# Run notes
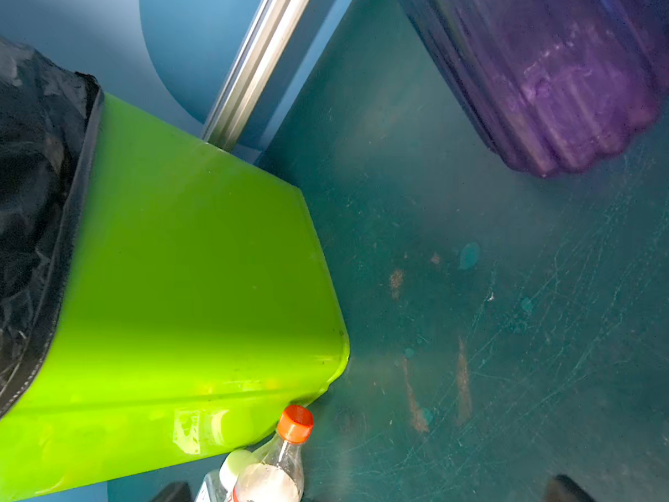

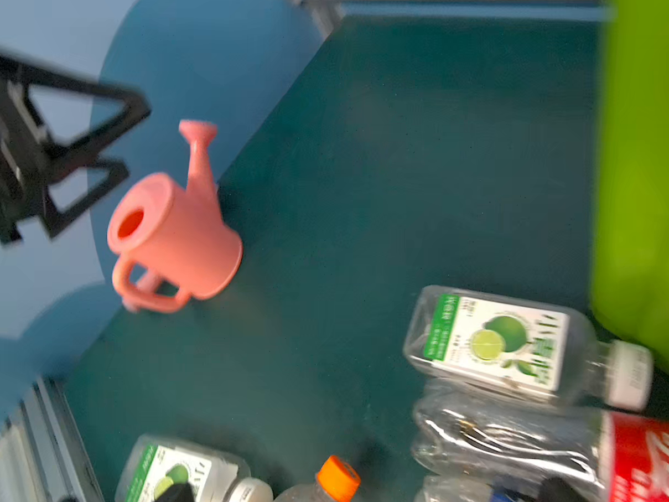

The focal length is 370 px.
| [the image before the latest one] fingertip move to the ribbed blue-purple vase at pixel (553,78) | 9cm to the right, then 9cm up, then 12cm forward. |
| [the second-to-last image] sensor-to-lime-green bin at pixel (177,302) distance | 24cm. |
